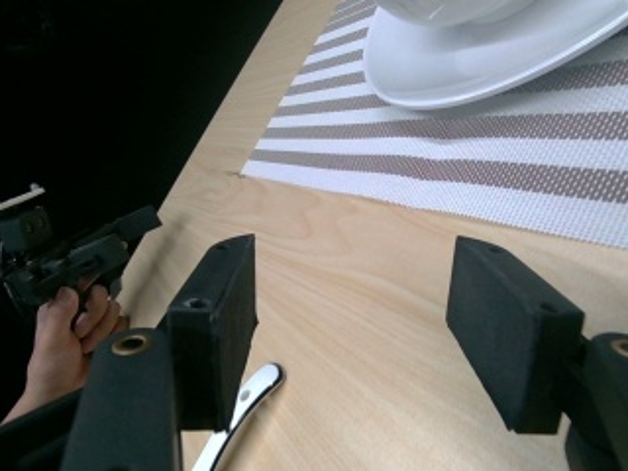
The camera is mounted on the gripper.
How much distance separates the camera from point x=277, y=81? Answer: I'd say 42.8 cm.
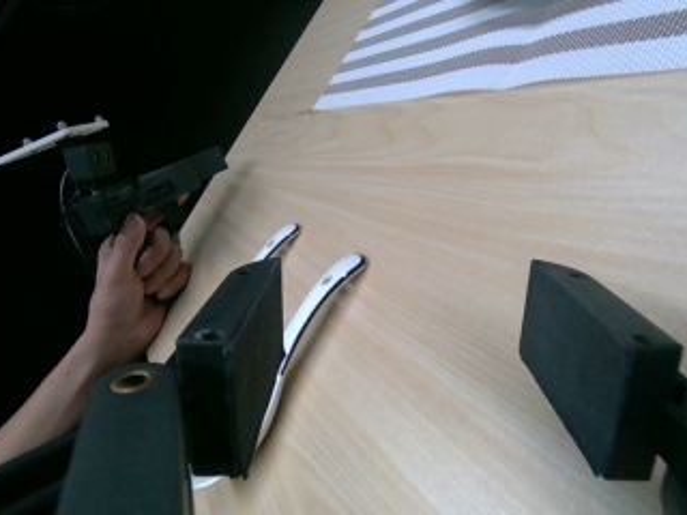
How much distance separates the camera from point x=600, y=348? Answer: I'd say 7.1 cm.
